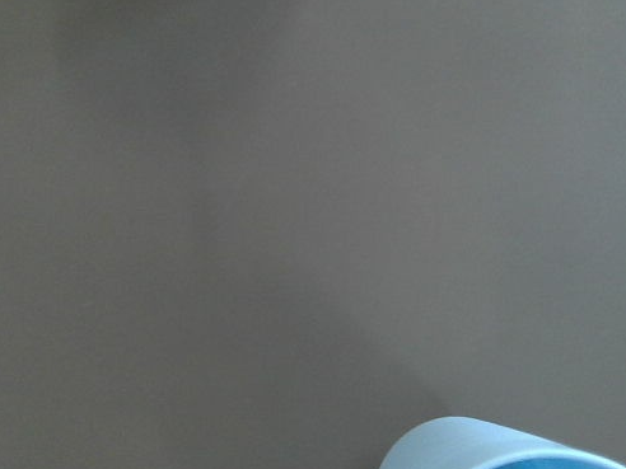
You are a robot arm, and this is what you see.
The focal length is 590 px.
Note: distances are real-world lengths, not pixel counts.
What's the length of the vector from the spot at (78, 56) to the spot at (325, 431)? around 168 mm
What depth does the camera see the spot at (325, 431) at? around 220 mm
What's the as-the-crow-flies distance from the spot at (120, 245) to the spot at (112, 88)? around 59 mm
